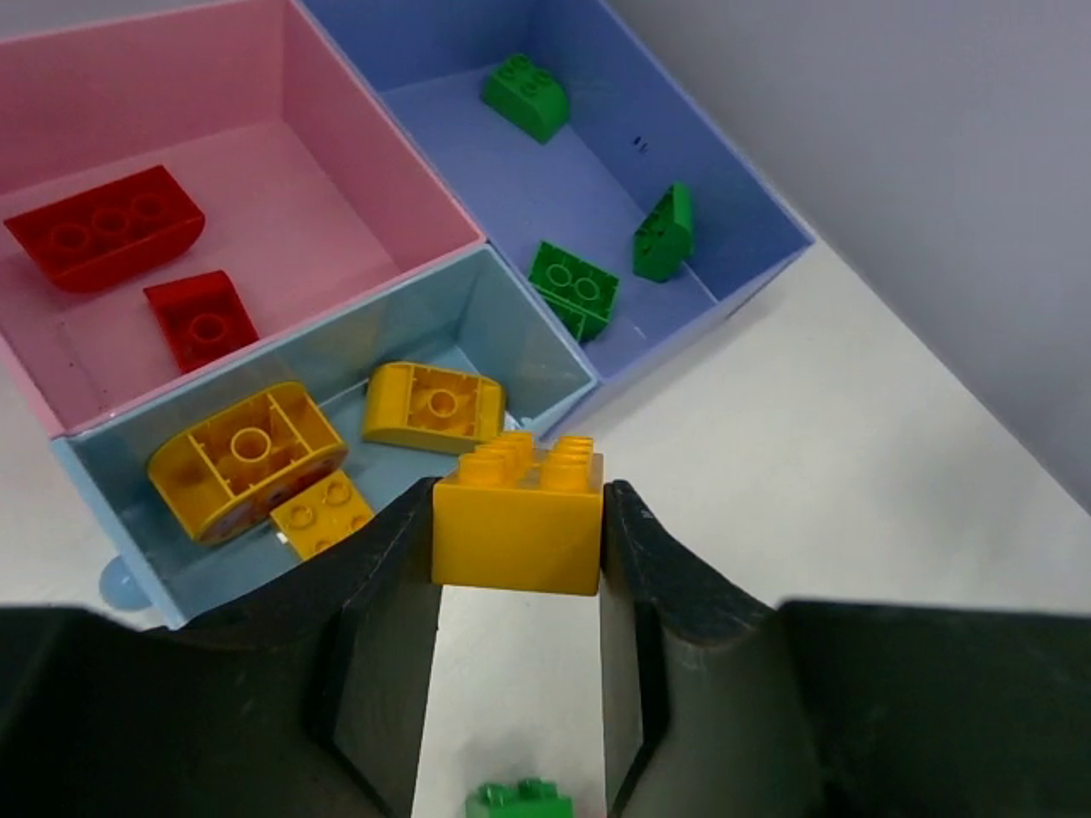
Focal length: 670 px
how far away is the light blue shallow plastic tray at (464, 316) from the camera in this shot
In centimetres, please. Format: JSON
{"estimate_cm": 30.6}
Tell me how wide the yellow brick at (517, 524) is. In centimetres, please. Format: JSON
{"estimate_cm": 3.0}
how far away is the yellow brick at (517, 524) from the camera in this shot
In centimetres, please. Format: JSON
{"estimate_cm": 11.9}
